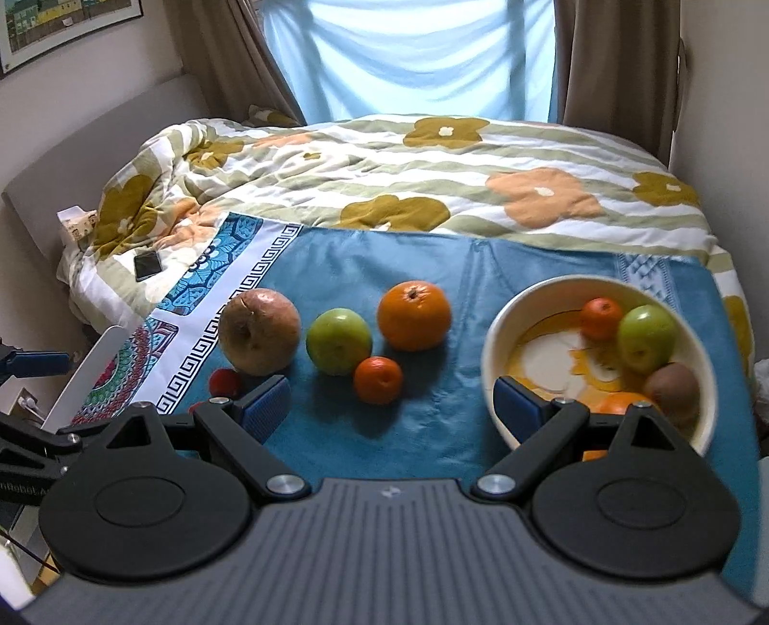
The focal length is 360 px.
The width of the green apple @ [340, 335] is 2 inches.
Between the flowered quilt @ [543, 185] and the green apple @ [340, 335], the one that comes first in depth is the green apple.
